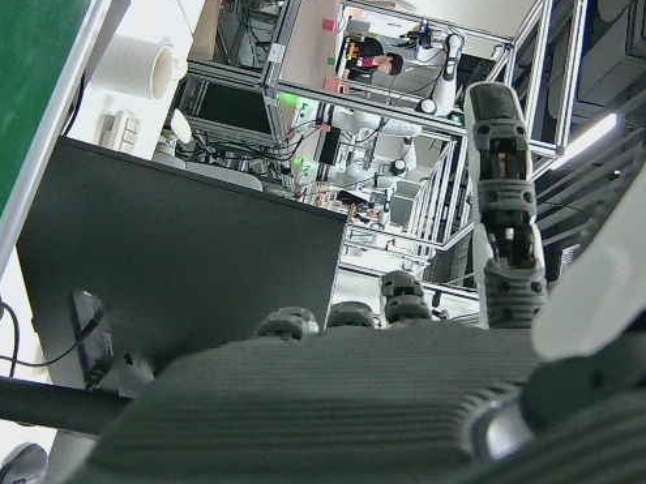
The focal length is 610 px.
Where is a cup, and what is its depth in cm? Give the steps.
Pixel: (136, 67)
Opposite edges: (127, 93), (141, 40)
Size in the image = √((141 - 127)² + (93 - 40)²) = 55 px
True size ≈ 7.9 cm
Depth = focal length · true size / size in the image = 610 · 7.9 / 55 = 87.6 cm
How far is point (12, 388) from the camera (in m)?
0.605
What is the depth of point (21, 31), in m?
0.226
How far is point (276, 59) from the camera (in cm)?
238.4
